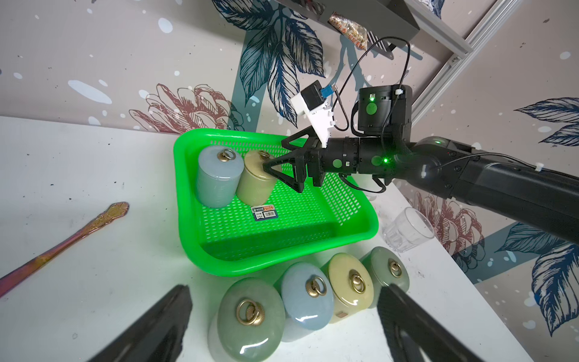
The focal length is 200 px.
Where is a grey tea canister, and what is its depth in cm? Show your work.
Location: (220, 170)
Opposite edges: (217, 208), (222, 146)
Apparent size = sqrt((222 - 217)**2 + (208 - 146)**2) = 62 px
Real size ~ 11.1 cm
Depth = focal length * real size / apparent size = 200 * 11.1 / 62 = 35.8 cm
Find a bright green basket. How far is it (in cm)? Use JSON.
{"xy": [326, 217], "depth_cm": 50.3}
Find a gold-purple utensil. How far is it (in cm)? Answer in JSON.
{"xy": [117, 210], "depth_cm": 32.6}
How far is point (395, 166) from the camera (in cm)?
28.2
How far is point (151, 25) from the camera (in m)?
0.38
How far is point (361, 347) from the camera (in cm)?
34.0
